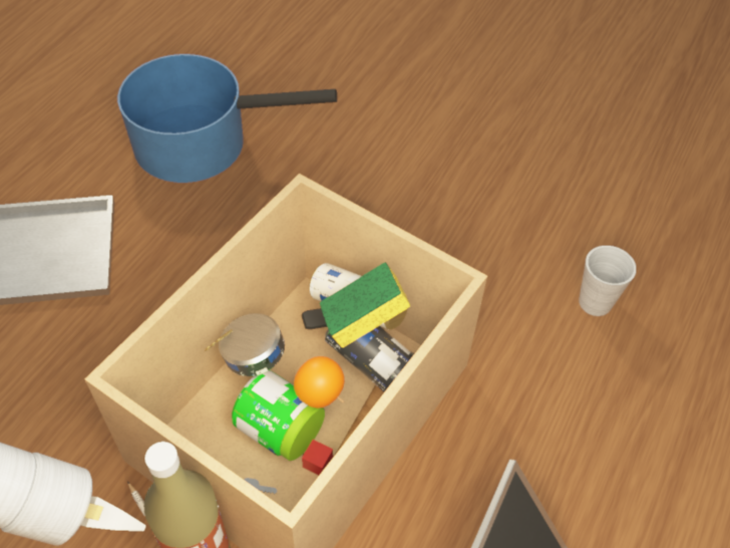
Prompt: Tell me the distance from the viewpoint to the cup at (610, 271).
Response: 129.9 cm

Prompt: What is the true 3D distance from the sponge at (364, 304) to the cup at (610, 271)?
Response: 44.3 cm

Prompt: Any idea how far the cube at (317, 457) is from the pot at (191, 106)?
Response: 75.0 cm

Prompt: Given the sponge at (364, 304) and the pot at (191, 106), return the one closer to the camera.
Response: the sponge

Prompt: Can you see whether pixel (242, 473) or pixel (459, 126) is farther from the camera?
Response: pixel (459, 126)

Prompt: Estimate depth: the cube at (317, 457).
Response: 112.2 cm

